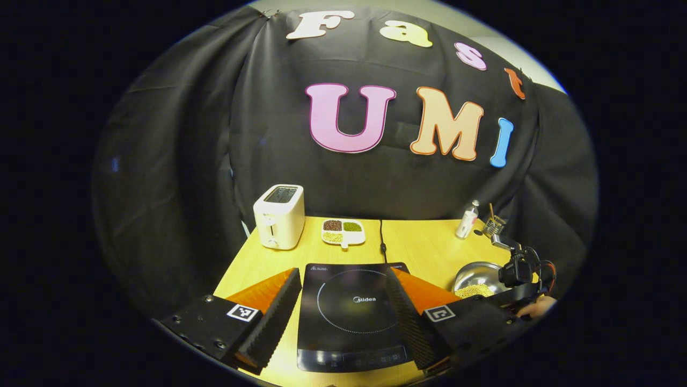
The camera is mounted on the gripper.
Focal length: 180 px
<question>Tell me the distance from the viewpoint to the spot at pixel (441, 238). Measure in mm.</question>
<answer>581 mm</answer>
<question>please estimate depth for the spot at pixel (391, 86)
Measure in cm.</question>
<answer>46.3 cm</answer>
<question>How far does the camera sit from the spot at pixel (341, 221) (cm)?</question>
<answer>63.6 cm</answer>
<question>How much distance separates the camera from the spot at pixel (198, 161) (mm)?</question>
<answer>455 mm</answer>
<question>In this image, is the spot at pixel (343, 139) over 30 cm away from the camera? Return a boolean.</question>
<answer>True</answer>
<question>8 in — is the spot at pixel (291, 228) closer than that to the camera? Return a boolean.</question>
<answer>False</answer>
